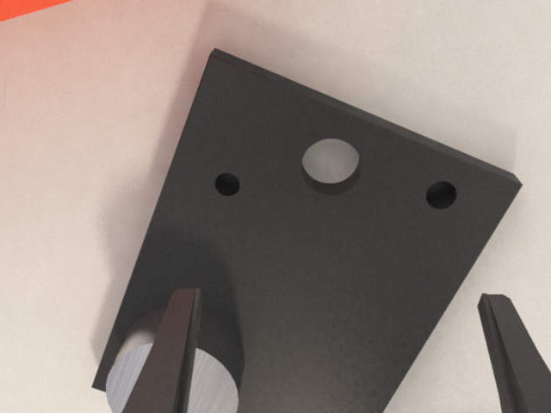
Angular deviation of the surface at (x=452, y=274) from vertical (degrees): 90°
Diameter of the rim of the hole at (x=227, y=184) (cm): 0.8 cm
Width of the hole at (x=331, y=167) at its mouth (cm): 1.8 cm
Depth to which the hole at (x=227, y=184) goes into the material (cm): 0.7 cm
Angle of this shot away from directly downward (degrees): 24°
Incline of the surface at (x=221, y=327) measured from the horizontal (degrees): 90°
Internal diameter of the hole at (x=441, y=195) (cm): 0.9 cm
